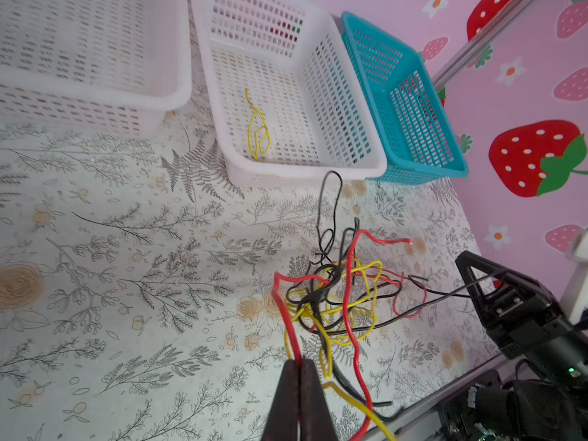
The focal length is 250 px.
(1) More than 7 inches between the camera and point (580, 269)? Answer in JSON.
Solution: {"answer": true}
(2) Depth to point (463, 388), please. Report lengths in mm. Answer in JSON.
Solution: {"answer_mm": 422}
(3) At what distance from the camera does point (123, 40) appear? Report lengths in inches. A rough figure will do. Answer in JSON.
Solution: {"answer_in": 15}
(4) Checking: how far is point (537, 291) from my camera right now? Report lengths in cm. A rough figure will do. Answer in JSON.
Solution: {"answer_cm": 25}
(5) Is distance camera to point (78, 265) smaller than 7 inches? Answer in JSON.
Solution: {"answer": false}
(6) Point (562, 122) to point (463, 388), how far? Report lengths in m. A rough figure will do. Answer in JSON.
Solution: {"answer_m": 0.59}
